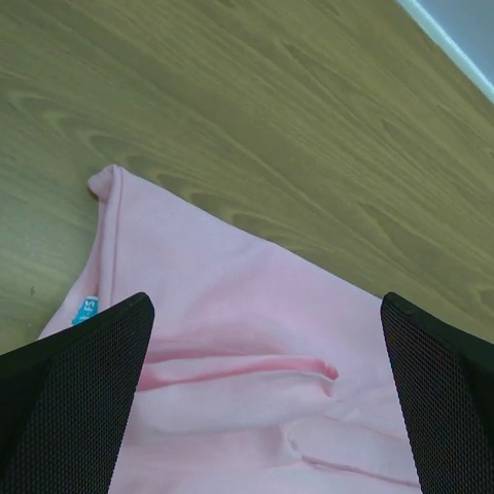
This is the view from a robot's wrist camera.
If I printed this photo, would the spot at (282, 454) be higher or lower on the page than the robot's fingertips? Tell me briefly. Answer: The spot at (282, 454) is lower in the photo.
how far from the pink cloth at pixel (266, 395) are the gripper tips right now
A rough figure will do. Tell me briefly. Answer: 135 mm from the fingertips.
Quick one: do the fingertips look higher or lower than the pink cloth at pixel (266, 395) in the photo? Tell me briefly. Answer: In the photo, the fingertips appear higher than the pink cloth at pixel (266, 395).
